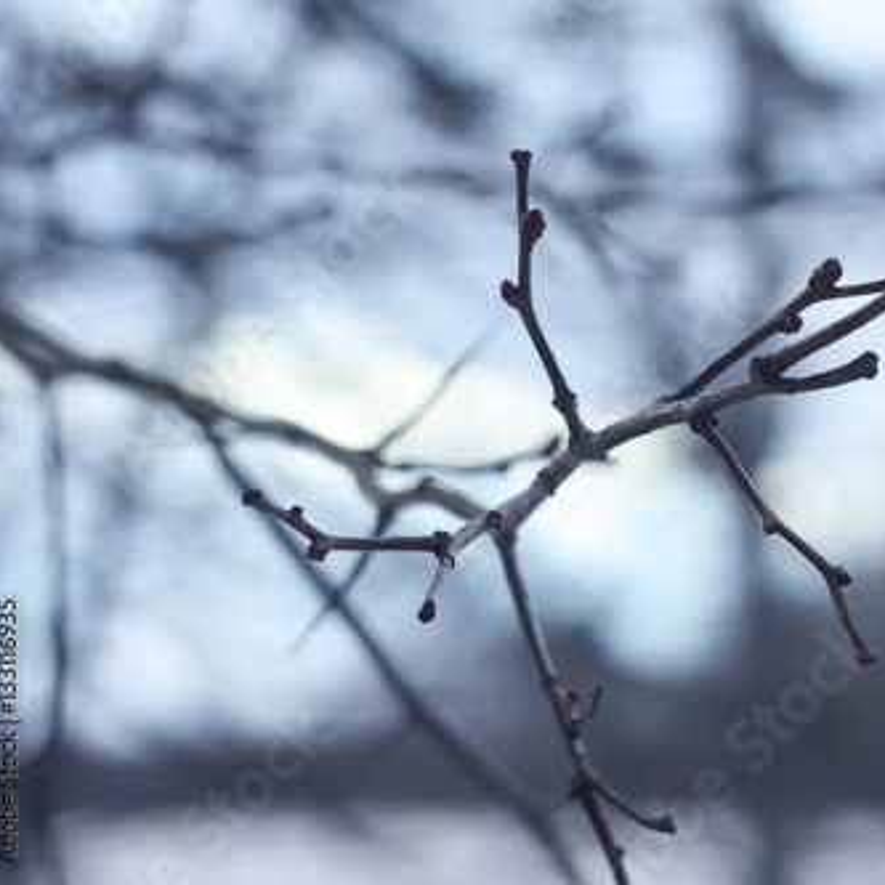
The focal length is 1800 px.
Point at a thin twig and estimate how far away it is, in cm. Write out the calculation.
Pixel: (410, 694)
Edge pixels: (203, 429), (575, 881)
Size in pixels = √((575 - 203)² + (881 - 429)²) = 585 px
Real size ≈ 13.9 cm
Depth = focal length × real size / size in pixels = 1800 × 13.9 / 585 = 42.8 cm
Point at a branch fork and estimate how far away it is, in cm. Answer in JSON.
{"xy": [644, 423], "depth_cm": 25.9}
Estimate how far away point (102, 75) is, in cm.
42.9
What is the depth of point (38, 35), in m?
0.432
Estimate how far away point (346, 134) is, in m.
0.462
